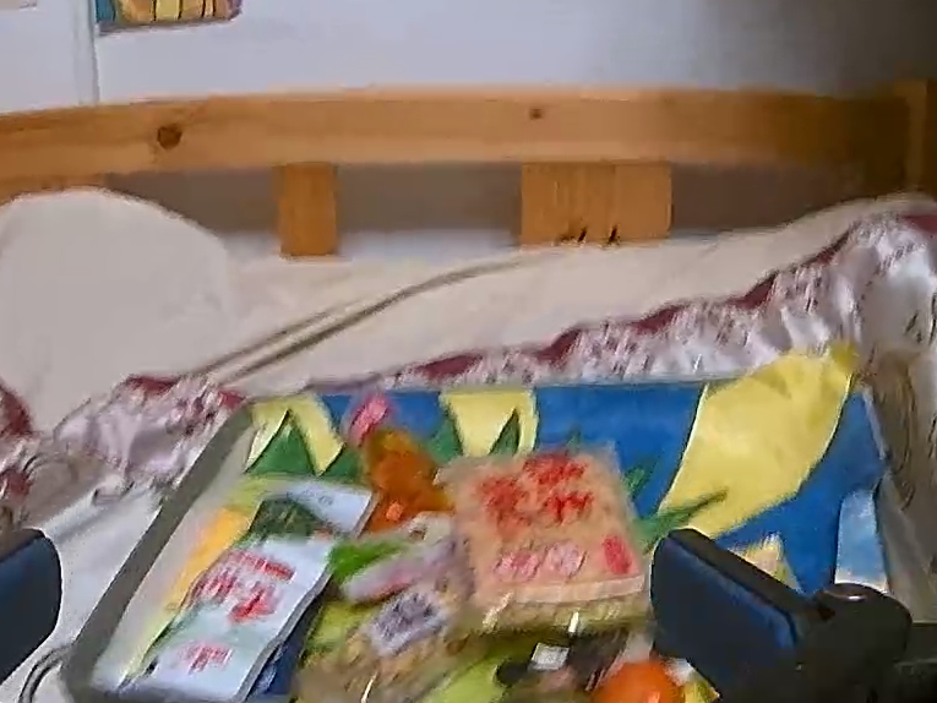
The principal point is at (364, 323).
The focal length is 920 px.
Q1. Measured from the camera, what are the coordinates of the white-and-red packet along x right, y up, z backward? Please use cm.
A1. (-4.7, -12.2, -36.6)

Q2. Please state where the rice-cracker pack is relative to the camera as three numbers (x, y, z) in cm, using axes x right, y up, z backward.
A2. (7.5, -8.9, -35.8)

